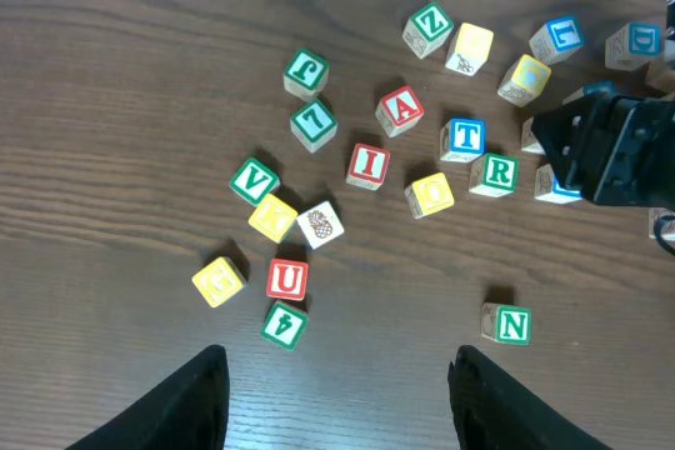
Q1. Were the wrist camera rolled upside down about its lens axis, would the K-sided block near (399, 111) show up to the left or right of the yellow-faced cube near (274, 216)?
(A) left (B) right
A1. (A) left

Q2. An instruction says 'move ___ from the yellow-faced cube near (274, 216) to reach the K-sided block near (399, 111)' in the camera's view. Which word would make it wrong, left or right?
(A) right (B) left
A2. (B) left

Q3. Scanning this photo from bottom to top, which of the K-sided block near (399, 111) or the yellow-faced cube near (274, 216) do you reach last?
(A) the yellow-faced cube (B) the K-sided block
A3. (B) the K-sided block

